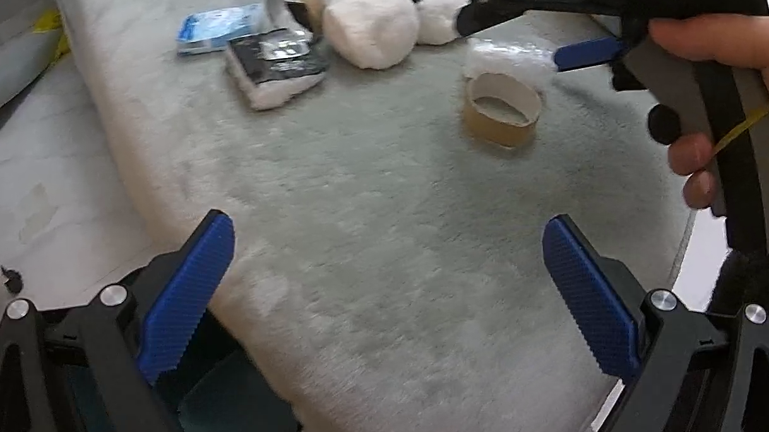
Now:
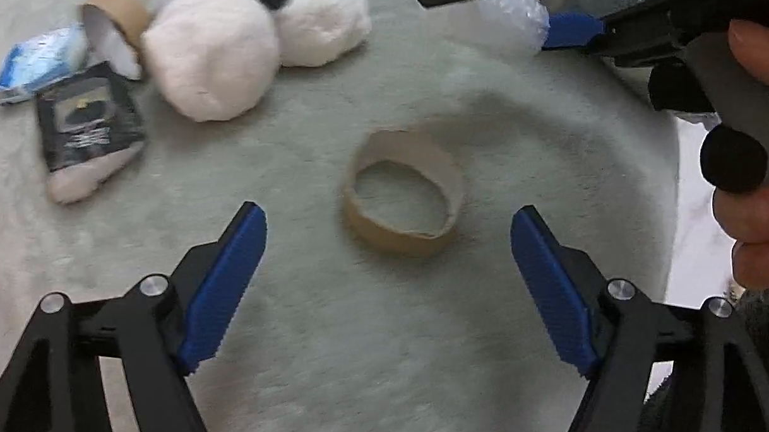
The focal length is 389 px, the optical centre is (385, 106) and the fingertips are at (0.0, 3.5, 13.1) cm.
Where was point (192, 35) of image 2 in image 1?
[365, 9]
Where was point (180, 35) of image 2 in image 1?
[357, 8]
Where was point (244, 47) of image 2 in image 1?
[400, 19]
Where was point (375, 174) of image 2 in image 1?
[484, 100]
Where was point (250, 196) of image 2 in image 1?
[402, 110]
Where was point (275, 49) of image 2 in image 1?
[417, 25]
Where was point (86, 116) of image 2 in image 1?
[286, 52]
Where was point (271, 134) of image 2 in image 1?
[412, 79]
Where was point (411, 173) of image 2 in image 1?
[504, 103]
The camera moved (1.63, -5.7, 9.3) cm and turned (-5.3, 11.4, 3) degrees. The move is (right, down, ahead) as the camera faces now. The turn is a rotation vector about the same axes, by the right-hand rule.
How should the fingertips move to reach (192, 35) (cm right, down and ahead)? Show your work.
Match in image 1: (365, 9)
Lens distortion: too large to triangulate
Depth by eye ≈ 15.1 cm
Right of the camera ≈ -8.3 cm
Down from the camera ≈ -3.1 cm
From the fingertips = (right, down, depth) - fingertips = (-8.3, -3.1, 15.1) - (0.0, 3.5, 13.1) = (-8.3, -6.6, 2.0) cm
If I closed now, would that point be between the fingertips? no
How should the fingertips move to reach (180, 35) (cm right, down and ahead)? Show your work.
Match in image 1: (357, 8)
Lens distortion: too large to triangulate
Depth by eye ≈ 15.0 cm
Right of the camera ≈ -8.9 cm
Down from the camera ≈ -3.1 cm
From the fingertips = (right, down, depth) - fingertips = (-8.9, -3.1, 15.0) - (0.0, 3.5, 13.1) = (-8.9, -6.6, 1.9) cm
If I closed now, would that point be between the fingertips? no
